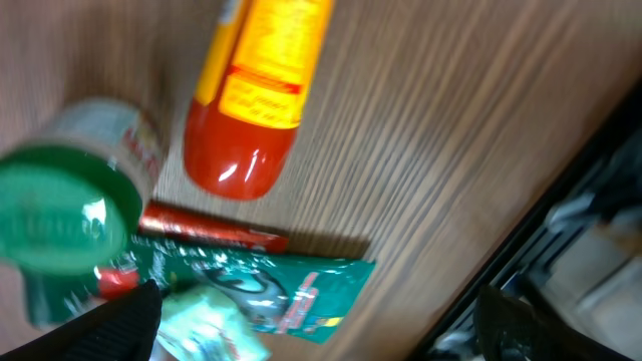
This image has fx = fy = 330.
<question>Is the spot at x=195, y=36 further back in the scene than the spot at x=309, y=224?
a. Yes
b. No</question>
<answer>b. No</answer>
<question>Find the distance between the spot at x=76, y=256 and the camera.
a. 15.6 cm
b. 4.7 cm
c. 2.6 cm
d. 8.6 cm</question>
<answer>a. 15.6 cm</answer>
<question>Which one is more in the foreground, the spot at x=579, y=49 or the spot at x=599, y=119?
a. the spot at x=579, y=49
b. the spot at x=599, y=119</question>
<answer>a. the spot at x=579, y=49</answer>
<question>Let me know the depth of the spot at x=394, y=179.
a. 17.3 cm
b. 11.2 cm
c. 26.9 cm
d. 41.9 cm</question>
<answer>c. 26.9 cm</answer>
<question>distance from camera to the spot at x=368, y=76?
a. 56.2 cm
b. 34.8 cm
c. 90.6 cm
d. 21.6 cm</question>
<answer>d. 21.6 cm</answer>
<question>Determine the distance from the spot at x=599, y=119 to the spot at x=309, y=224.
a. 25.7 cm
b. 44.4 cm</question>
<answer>a. 25.7 cm</answer>
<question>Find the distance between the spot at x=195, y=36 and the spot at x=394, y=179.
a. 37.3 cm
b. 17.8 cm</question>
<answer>b. 17.8 cm</answer>
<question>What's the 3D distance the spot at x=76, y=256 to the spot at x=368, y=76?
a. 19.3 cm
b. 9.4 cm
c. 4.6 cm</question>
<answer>a. 19.3 cm</answer>
